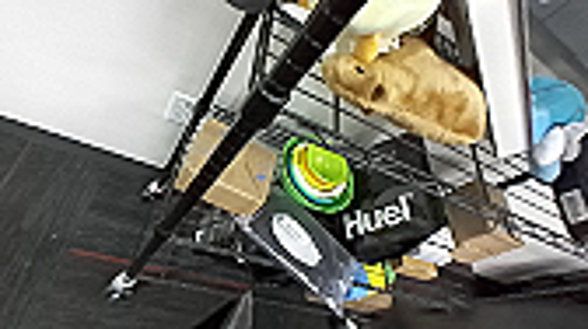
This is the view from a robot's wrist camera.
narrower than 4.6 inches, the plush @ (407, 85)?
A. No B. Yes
B. Yes
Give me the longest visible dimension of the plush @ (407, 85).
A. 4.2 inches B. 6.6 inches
B. 6.6 inches
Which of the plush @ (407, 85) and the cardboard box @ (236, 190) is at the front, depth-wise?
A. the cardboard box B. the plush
B. the plush
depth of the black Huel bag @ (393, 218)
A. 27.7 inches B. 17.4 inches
A. 27.7 inches
